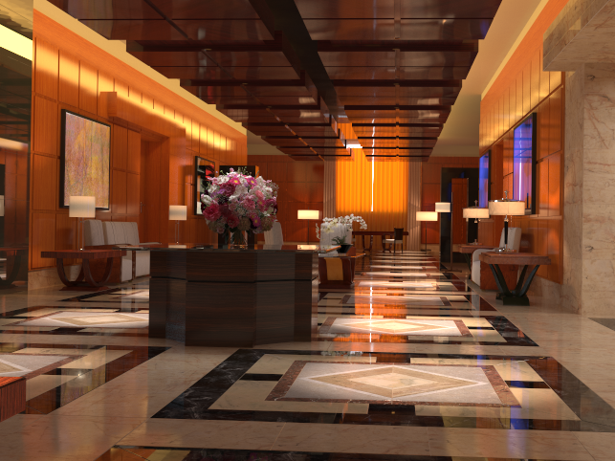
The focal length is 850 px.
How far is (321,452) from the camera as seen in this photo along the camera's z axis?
3.48 metres

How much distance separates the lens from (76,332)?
7.20 m

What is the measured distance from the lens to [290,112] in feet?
58.1

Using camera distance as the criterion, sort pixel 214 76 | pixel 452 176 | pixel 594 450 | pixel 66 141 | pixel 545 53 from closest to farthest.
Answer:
pixel 594 450
pixel 545 53
pixel 66 141
pixel 214 76
pixel 452 176

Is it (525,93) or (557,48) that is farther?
(525,93)

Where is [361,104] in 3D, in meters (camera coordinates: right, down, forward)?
(1.04, -2.44, 16.38)

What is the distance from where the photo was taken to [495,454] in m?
3.46

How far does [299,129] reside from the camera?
20867mm

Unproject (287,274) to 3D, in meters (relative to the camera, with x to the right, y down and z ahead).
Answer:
(-0.16, 0.34, 6.71)

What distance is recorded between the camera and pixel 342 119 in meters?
25.6

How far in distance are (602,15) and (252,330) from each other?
12.9 feet

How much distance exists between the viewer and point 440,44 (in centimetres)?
1126

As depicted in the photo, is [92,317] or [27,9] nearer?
[92,317]

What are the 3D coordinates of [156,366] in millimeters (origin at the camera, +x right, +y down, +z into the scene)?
(-973, 879, 5522)

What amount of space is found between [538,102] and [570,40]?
3.75m

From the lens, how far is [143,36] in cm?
1076

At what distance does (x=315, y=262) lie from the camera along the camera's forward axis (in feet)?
22.9

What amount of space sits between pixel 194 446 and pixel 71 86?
1033 cm

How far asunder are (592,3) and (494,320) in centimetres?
317

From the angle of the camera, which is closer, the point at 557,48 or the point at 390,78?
the point at 557,48

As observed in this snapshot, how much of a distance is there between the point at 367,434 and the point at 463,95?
17.8 m

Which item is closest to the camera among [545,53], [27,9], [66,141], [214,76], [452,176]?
[545,53]

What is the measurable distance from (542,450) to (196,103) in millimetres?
18353
